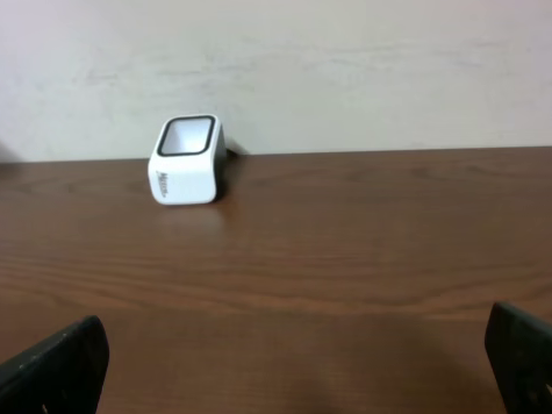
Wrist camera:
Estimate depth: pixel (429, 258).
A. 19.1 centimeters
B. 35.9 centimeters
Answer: B
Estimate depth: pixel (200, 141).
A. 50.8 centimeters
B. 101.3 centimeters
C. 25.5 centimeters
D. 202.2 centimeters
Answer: A
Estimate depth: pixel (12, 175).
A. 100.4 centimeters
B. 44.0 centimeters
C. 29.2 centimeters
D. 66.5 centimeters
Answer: D
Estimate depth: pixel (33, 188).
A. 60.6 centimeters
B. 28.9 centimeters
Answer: A
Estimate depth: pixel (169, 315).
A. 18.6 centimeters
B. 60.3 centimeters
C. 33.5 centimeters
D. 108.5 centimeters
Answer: C
